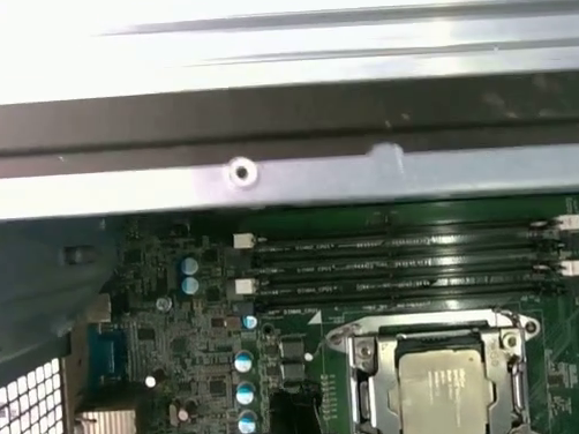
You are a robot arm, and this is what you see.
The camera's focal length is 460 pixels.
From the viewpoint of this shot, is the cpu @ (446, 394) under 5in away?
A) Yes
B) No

B) No

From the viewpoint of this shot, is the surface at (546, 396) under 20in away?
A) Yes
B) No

A) Yes

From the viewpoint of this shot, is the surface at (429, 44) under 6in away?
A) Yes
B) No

B) No

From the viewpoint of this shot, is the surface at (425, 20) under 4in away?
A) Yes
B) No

B) No

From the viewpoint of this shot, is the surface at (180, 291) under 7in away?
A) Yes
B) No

B) No

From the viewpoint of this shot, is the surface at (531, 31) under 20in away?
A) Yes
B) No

A) Yes

